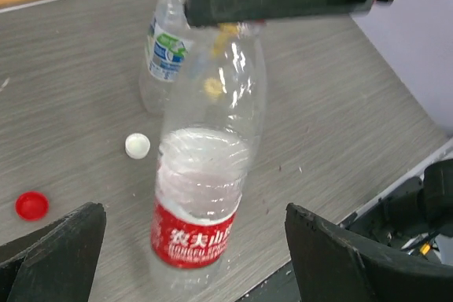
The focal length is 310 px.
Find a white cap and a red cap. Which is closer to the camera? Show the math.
White cap: at (137, 144), depth ≈ 39.2 cm
Red cap: at (32, 204), depth ≈ 33.8 cm
Comparison: 33.8 < 39.2
Answer: red cap
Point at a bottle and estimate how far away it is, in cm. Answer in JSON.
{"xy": [215, 103], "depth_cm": 16.9}
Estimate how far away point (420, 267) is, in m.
0.07
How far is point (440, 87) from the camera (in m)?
0.61
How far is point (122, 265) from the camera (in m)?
0.35
